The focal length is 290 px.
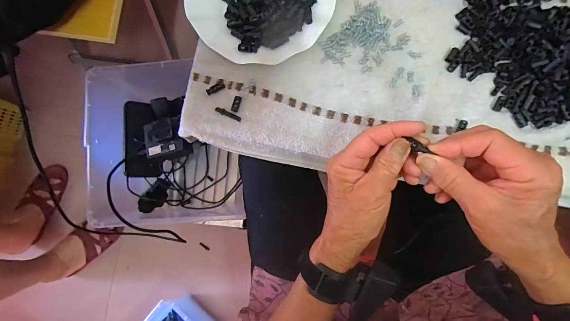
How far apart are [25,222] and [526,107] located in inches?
45.75

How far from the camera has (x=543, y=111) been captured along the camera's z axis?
1.133 feet

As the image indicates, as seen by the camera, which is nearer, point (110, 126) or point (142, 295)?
point (110, 126)

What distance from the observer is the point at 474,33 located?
0.366 m

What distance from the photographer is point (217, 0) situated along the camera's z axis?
0.384 meters

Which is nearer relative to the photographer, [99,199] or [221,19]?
[221,19]

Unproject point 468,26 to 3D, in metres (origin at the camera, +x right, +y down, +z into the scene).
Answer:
(0.230, -0.169, 0.368)

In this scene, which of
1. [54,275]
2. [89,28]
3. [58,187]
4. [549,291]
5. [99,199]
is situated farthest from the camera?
[58,187]

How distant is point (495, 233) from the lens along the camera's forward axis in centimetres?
23.0

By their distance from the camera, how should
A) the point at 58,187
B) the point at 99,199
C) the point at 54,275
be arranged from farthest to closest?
the point at 58,187 → the point at 54,275 → the point at 99,199

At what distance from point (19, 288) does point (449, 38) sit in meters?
0.975

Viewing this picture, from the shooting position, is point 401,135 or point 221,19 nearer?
point 401,135

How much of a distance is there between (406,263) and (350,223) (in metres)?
0.250

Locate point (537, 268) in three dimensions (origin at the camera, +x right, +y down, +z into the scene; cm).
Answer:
(19.7, 8.4, 22.9)

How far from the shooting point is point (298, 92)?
378mm

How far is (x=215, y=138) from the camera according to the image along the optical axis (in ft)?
1.255

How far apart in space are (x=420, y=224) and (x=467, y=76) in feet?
0.733

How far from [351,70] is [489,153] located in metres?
0.198

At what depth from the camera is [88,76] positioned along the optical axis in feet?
1.855

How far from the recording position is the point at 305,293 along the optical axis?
0.305 m

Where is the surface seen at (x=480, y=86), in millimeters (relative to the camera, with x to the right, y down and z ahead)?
(243, -92, 365)

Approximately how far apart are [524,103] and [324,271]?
31.1cm

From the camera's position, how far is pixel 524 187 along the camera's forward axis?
0.706 feet
